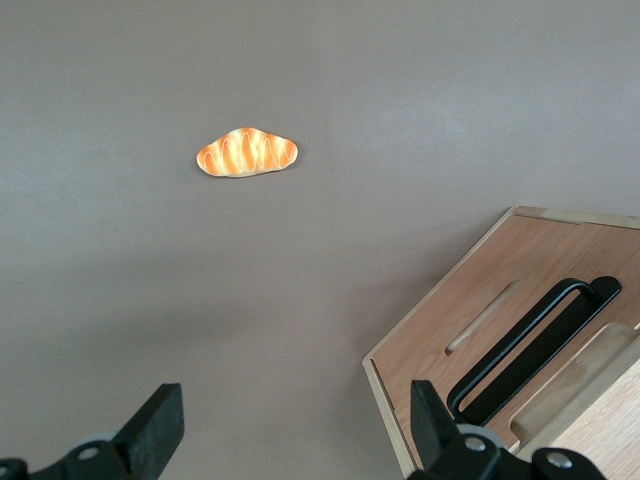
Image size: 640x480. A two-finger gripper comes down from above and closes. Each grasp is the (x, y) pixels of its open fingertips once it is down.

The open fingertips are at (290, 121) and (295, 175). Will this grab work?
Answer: No

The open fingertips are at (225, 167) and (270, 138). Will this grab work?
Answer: No

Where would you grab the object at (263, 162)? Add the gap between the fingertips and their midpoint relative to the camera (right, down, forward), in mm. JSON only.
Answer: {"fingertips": [[244, 122], [251, 183]], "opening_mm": 82, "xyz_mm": [-103, -127, 534]}

